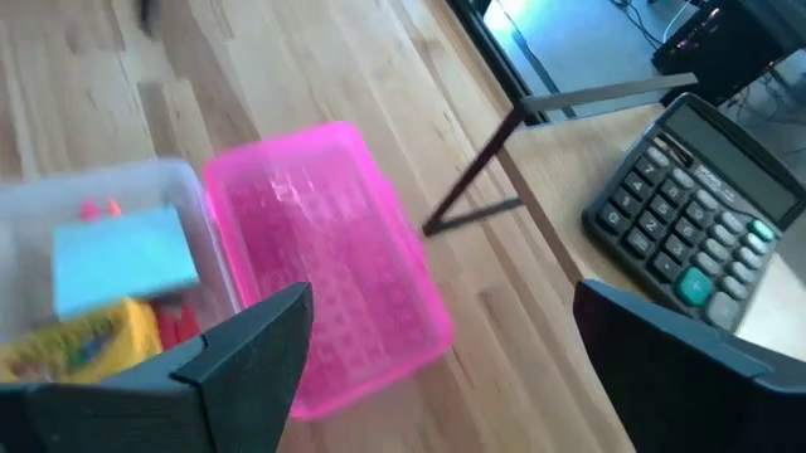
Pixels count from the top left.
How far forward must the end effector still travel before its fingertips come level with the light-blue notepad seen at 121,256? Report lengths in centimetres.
14.9
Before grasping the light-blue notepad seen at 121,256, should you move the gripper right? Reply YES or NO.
NO
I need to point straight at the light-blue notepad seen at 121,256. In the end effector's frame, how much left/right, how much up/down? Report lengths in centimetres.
left by 20.2, then down by 5.6
